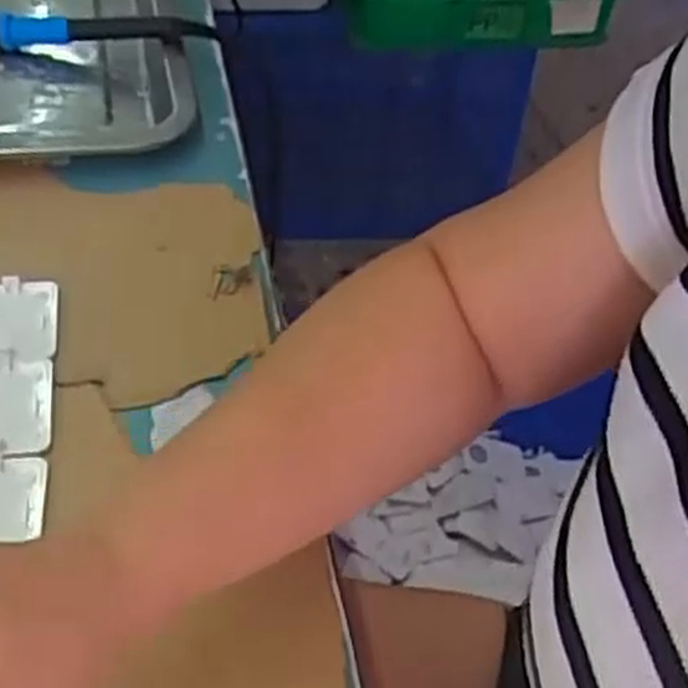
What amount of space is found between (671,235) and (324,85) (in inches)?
56.21

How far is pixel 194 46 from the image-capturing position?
639 millimetres

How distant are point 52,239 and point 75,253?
18 mm

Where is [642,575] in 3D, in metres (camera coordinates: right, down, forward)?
(0.078, 0.061, 0.262)

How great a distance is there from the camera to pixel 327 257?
5.882 feet

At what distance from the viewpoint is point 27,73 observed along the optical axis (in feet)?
2.07

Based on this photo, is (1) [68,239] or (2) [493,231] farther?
(1) [68,239]

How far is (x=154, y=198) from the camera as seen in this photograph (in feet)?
1.77

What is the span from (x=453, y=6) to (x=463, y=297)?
119.1 centimetres

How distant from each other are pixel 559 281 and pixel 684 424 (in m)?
0.11

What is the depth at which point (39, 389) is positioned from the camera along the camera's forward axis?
17.06 inches

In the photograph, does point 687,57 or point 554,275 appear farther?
point 554,275

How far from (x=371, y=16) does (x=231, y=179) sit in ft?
3.13

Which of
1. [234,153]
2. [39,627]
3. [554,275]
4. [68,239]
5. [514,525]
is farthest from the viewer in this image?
[514,525]

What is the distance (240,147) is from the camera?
23.17 inches

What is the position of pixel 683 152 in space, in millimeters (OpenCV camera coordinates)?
(100, -57, 291)

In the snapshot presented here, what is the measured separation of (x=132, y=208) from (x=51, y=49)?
0.19 m

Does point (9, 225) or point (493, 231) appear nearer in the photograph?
point (493, 231)

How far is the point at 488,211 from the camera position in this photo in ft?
1.30

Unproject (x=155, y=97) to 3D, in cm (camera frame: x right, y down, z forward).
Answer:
(-12.1, -15.8, 61.6)

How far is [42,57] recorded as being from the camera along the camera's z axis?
646 mm

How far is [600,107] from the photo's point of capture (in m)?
2.27

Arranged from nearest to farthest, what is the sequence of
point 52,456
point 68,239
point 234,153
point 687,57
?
1. point 687,57
2. point 52,456
3. point 68,239
4. point 234,153
